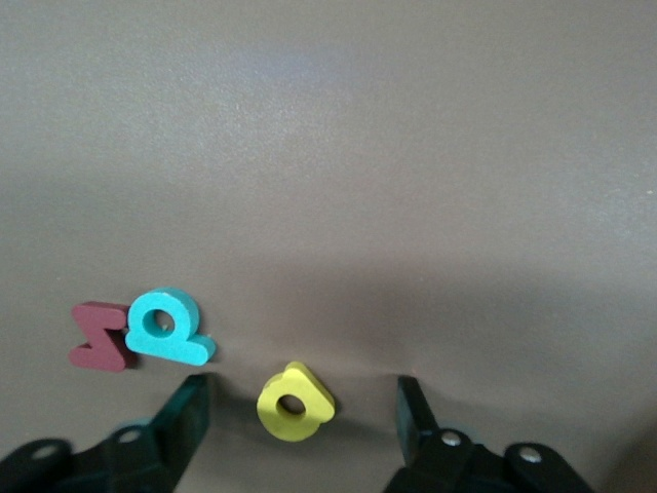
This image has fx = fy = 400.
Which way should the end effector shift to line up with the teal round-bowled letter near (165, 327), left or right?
left
